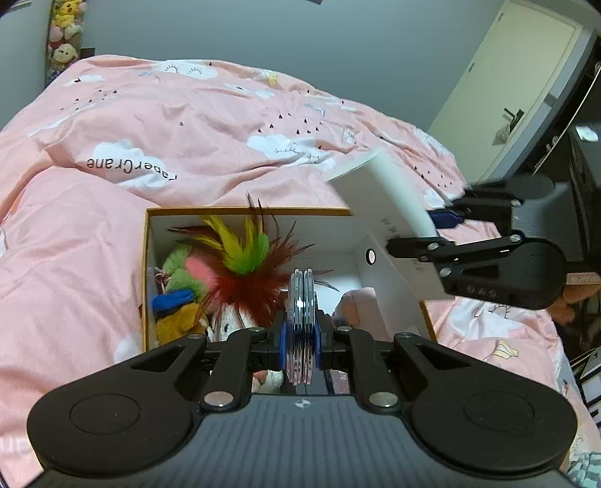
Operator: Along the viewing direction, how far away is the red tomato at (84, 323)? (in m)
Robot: Not in frame
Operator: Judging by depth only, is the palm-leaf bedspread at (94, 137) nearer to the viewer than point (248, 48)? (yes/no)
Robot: Can't see any palm-leaf bedspread
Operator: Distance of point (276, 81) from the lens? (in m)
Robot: 0.959 metres
